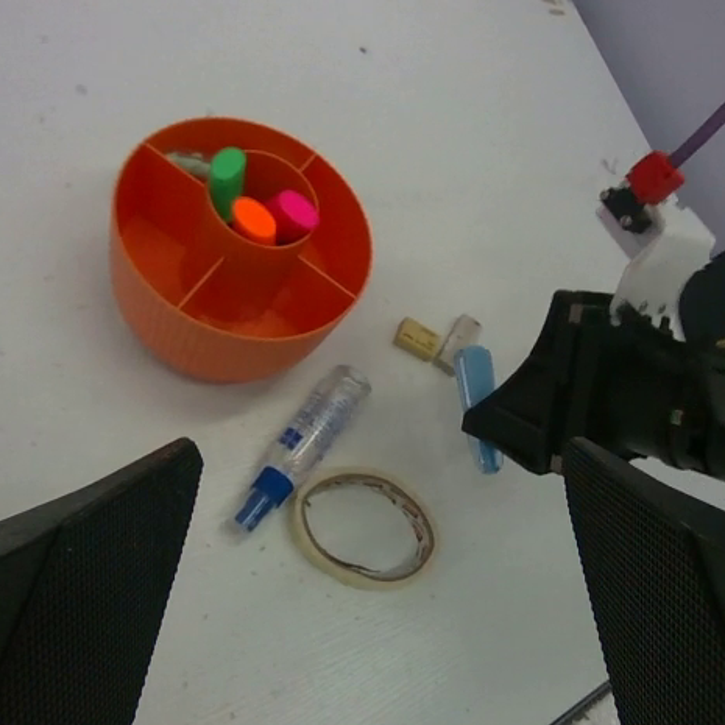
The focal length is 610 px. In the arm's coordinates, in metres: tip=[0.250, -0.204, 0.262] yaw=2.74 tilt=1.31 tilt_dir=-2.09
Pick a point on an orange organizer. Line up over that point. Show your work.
Orange organizer: pixel (229, 307)
Where the gripper would land: (202, 588)
Gap right in the image ≈ -0.015 m, ignoring height (the point only appears right of the landing spot because of the viewpoint)
Gap up in the image ≈ 0.158 m
Image right, in the arm's axes = (cos(yaw), sin(yaw)) = (cos(2.74), sin(2.74)) = (-0.920, 0.391)
Image up, in the arm's axes = (-sin(yaw), cos(yaw)) = (-0.391, -0.920)
Move = gap right · image right + gap up · image up = -0.015 · (-0.920, 0.391) + 0.158 · (-0.391, -0.920) = (-0.048, -0.151) m
Goal = tip + move = (0.250, -0.204) + (-0.048, -0.151) = (0.202, -0.355) m
Length of the move = √((-0.048)² + (-0.151)²) = 0.158 m
Already lined up (within 0.02 m)? 0.158 ≥ 0.02, so no
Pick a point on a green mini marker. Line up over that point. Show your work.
Green mini marker: pixel (226, 183)
Where the gripper would land: (202, 588)
Gap right in the image ≈ -0.036 m, ignoring height (the point only appears right of the landing spot because of the viewpoint)
Gap up in the image ≈ 0.180 m
Image right, in the arm's axes = (cos(yaw), sin(yaw)) = (cos(2.74), sin(2.74)) = (-0.920, 0.391)
Image up, in the arm's axes = (-sin(yaw), cos(yaw)) = (-0.391, -0.920)
Move = gap right · image right + gap up · image up = -0.036 · (-0.920, 0.391) + 0.180 · (-0.391, -0.920) = (-0.037, -0.180) m
Goal = tip + move = (0.250, -0.204) + (-0.037, -0.180) = (0.213, -0.384) m
Length of the move = √((-0.037)² + (-0.180)²) = 0.184 m
Already lined up (within 0.02 m)? 0.184 ≥ 0.02, so no
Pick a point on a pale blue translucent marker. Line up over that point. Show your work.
Pale blue translucent marker: pixel (471, 362)
Where the gripper would land: (202, 588)
Gap right in the image ≈ 0.140 m
Gap up in the image ≈ 0.142 m
Image right, in the arm's axes = (cos(yaw), sin(yaw)) = (cos(2.74), sin(2.74)) = (-0.920, 0.391)
Image up, in the arm's axes = (-sin(yaw), cos(yaw)) = (-0.391, -0.920)
Move = gap right · image right + gap up · image up = 0.140 · (-0.920, 0.391) + 0.142 · (-0.391, -0.920) = (-0.184, -0.076) m
Goal = tip + move = (0.250, -0.204) + (-0.184, -0.076) = (0.066, -0.280) m
Length of the move = √((-0.184)² + (-0.076)²) = 0.199 m
Already lined up (within 0.02 m)? 0.199 ≥ 0.02, so no
